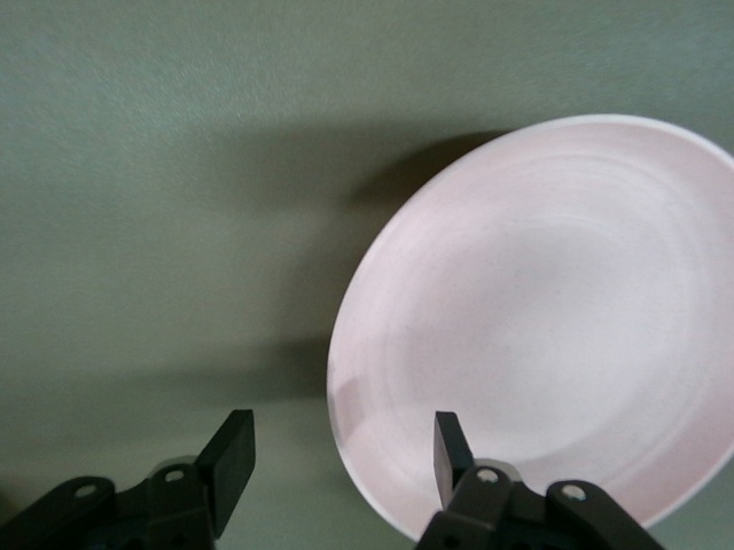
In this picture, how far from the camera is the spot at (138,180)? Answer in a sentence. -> Its depth is about 16.3 centimeters.
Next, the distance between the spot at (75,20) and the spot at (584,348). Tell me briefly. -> approx 23.8 centimeters
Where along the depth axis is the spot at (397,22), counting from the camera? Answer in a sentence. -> It's 15.9 centimeters away.
